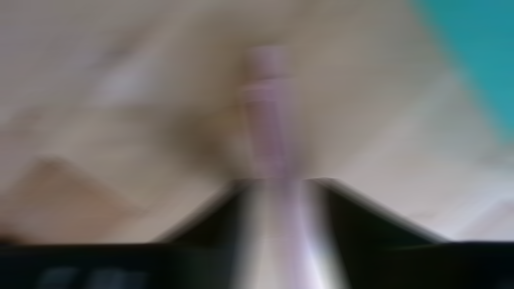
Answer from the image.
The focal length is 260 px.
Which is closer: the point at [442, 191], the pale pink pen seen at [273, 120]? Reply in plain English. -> It's the pale pink pen seen at [273, 120].
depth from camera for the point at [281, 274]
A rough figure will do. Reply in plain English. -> About 14 centimeters from the camera.
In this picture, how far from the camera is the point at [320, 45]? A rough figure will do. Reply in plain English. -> 10 centimeters.
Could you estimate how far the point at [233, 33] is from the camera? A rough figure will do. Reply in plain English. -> Somewhere near 9 centimeters.
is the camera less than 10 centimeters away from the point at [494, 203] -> No
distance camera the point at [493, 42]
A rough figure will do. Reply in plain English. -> Its depth is about 11 centimeters.
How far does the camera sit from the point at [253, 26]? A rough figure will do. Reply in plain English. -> The camera is 9 centimeters from the point at [253, 26].
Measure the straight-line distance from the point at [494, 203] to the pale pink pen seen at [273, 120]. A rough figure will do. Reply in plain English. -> That's roughly 15 centimeters.
